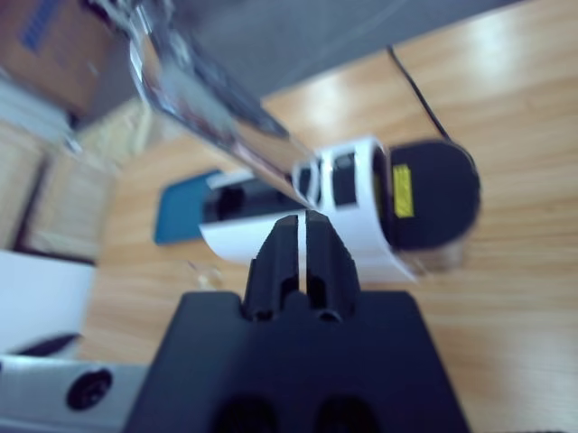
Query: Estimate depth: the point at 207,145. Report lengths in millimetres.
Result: 704 millimetres
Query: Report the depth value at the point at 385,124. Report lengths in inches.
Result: 18.2 inches
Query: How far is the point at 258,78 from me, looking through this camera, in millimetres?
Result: 1922 millimetres
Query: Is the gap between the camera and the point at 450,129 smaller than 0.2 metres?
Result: No
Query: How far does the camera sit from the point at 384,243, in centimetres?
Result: 21.8 centimetres
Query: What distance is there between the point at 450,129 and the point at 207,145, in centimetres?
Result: 55.9 centimetres
